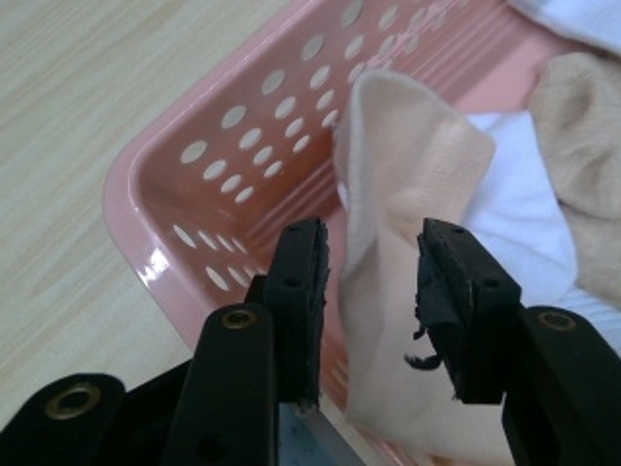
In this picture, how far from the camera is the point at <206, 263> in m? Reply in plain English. It's roughly 0.117 meters from the lens.
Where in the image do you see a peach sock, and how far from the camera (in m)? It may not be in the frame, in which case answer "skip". <400, 166>, 0.135 meters
